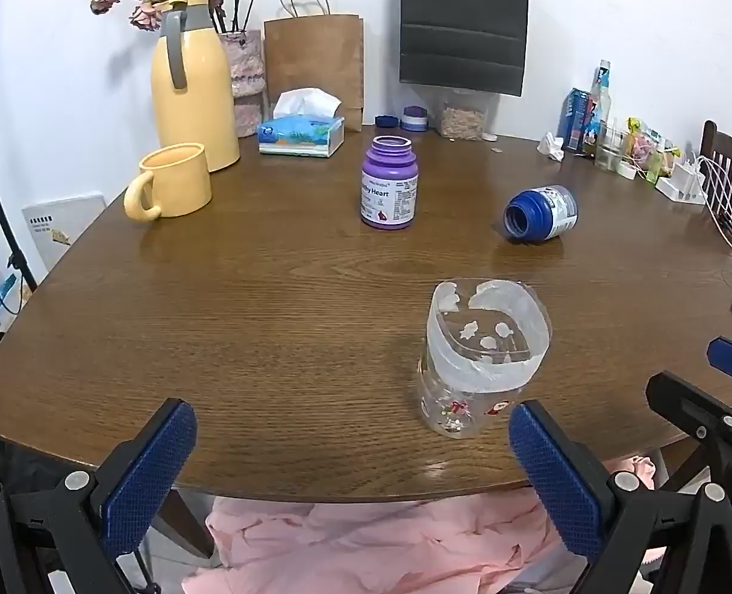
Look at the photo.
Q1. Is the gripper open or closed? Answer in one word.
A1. Open

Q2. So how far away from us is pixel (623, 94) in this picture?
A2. About 72.0 cm from the camera.

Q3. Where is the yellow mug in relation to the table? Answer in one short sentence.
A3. The yellow mug is on the table.

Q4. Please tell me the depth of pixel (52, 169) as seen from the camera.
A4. Looks like 78.1 cm.

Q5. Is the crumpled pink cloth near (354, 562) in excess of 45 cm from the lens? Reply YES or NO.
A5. NO.

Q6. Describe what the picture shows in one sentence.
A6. Black gripper jaws with blue pads face a brown wooden table holding a clear container, a purple bottle, a blue bottle on its side, a yellow mug and other household items.

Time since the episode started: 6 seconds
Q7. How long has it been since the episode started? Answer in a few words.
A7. 6 seconds

